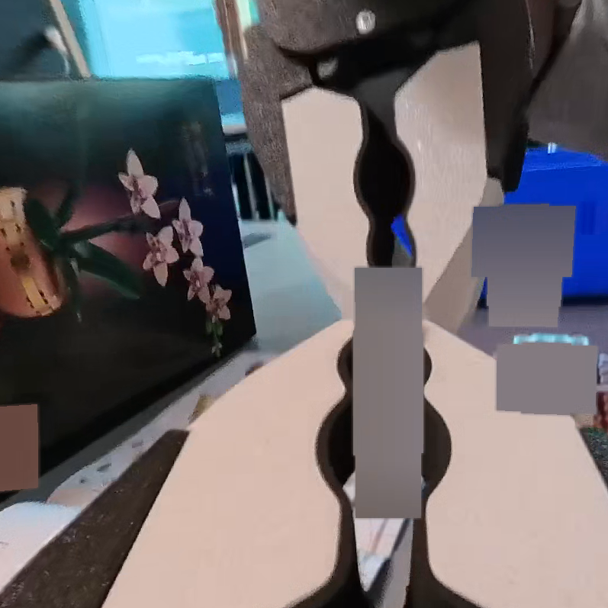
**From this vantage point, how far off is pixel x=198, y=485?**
8.6 cm

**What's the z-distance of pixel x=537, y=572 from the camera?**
6.6 cm

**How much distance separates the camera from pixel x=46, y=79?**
33.9 cm

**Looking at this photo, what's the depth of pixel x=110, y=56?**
546.2 cm

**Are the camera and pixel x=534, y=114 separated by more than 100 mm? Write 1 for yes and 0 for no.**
1

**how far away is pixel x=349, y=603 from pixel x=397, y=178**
16.6 cm

